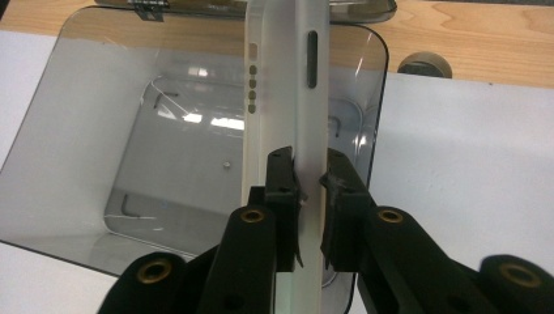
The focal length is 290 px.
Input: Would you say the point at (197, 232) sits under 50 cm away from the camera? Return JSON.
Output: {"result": true}
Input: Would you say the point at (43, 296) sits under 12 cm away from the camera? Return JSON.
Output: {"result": false}
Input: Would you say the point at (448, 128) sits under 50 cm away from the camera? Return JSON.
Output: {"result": true}
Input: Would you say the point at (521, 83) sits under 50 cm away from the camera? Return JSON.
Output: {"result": true}
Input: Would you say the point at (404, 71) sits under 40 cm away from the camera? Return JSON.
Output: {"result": true}
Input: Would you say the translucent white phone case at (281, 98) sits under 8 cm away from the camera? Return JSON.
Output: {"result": false}
